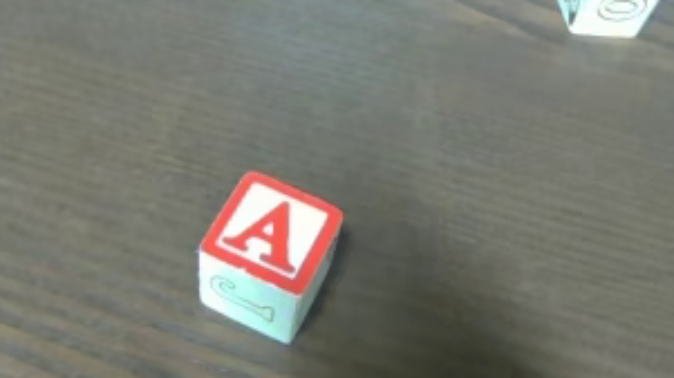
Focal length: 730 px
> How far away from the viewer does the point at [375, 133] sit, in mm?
I'd estimate 255 millimetres.
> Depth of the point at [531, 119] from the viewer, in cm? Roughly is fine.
Roughly 27 centimetres from the viewpoint.
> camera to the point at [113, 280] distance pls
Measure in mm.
Roughly 207 millimetres from the viewpoint.
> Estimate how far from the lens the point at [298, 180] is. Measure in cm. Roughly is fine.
Around 24 centimetres.
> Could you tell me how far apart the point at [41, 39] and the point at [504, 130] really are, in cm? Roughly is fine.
It's about 17 centimetres.
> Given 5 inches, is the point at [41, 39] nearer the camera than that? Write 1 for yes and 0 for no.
0
